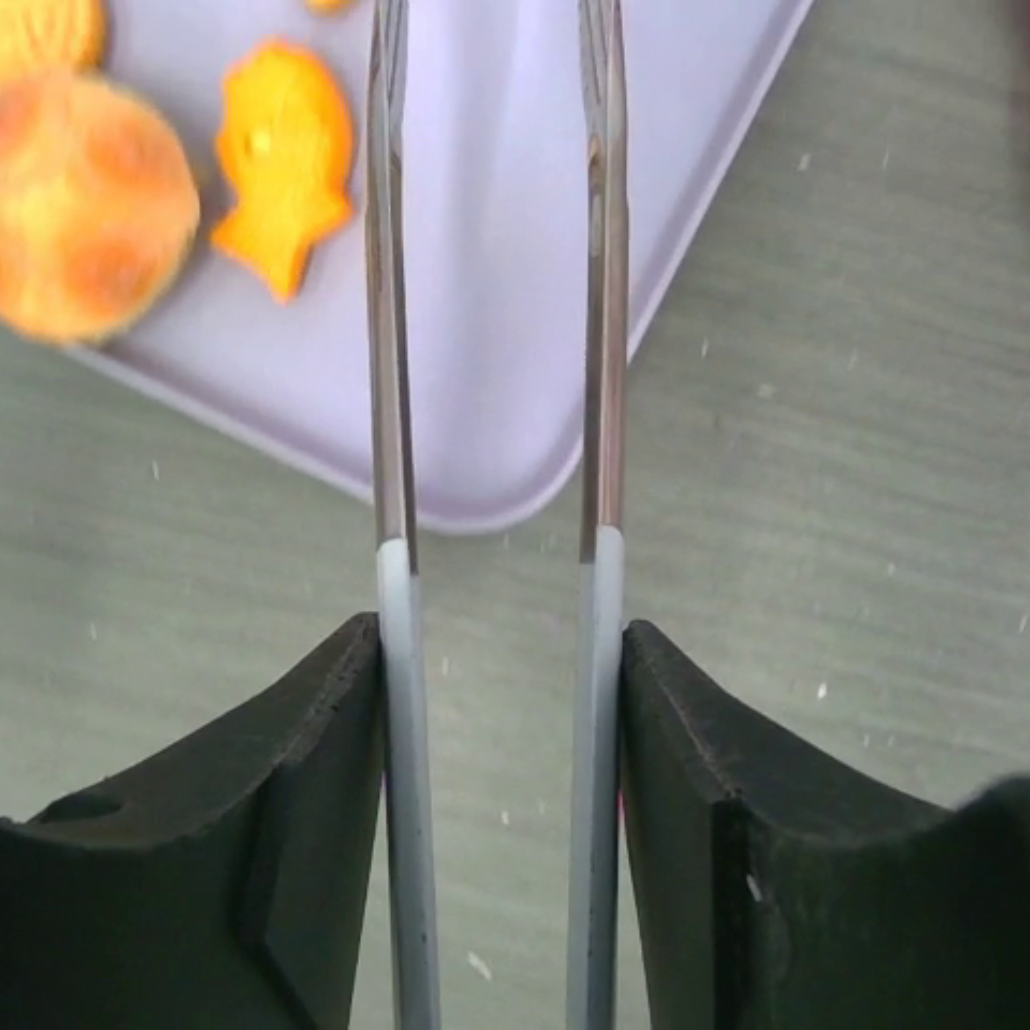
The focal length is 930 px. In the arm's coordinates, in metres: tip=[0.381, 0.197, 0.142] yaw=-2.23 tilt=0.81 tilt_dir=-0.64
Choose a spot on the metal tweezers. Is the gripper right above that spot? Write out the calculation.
Metal tweezers: at (391, 612)
Going straight down, the gripper lands at: (514, 559)
Gap right in the image: about -0.014 m
Gap up in the image: about 0.007 m (measured in the arm's xy plane; from this camera angle, the point appears below the landing spot)
Image right, in the arm's axes = (cos(yaw), sin(yaw)) = (cos(-2.23), sin(-2.23)) = (-0.612, -0.790)
Image up, in the arm's axes = (-sin(yaw), cos(yaw)) = (0.790, -0.612)
Move = gap right * image right + gap up * image up = -0.014 * (-0.612, -0.790) + 0.007 * (0.790, -0.612) = (0.014, 0.007) m
Target = tip + move = (0.381, 0.197) + (0.014, 0.007) = (0.395, 0.204) m
Distance to move = sqrt(0.014^2 + 0.007^2) = 0.016 m
Lined up (within 0.02 m)? 0.016 < 0.02, so yes
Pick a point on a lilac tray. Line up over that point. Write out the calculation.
Lilac tray: at (245, 363)
Going straight down, the gripper lands at: (514, 559)
Gap right in the image: about -0.076 m
Gap up in the image: about 0.057 m
Image right, in the arm's axes = (cos(yaw), sin(yaw)) = (cos(-2.23), sin(-2.23)) = (-0.612, -0.790)
Image up, in the arm's axes = (-sin(yaw), cos(yaw)) = (0.790, -0.612)
Move = gap right * image right + gap up * image up = -0.076 * (-0.612, -0.790) + 0.057 * (0.790, -0.612) = (0.092, 0.025) m
Target = tip + move = (0.381, 0.197) + (0.092, 0.025) = (0.473, 0.222) m
Distance to move = sqrt(0.092^2 + 0.025^2) = 0.095 m
Lined up already (within 0.02 m)? 0.095 >= 0.02, so no
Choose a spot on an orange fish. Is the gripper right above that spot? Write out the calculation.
Orange fish: at (284, 134)
Going straight down, the gripper lands at: (514, 559)
Gap right in the image: about -0.058 m
Gap up in the image: about 0.114 m
Image right, in the arm's axes = (cos(yaw), sin(yaw)) = (cos(-2.23), sin(-2.23)) = (-0.612, -0.790)
Image up, in the arm's axes = (-sin(yaw), cos(yaw)) = (0.790, -0.612)
Move = gap right * image right + gap up * image up = -0.058 * (-0.612, -0.790) + 0.114 * (0.790, -0.612) = (0.126, -0.024) m
Target = tip + move = (0.381, 0.197) + (0.126, -0.024) = (0.507, 0.173) m
Distance to move = sqrt(0.126^2 + (-0.024)^2) = 0.128 m
Lined up (within 0.02 m)? 0.128 >= 0.02, so no
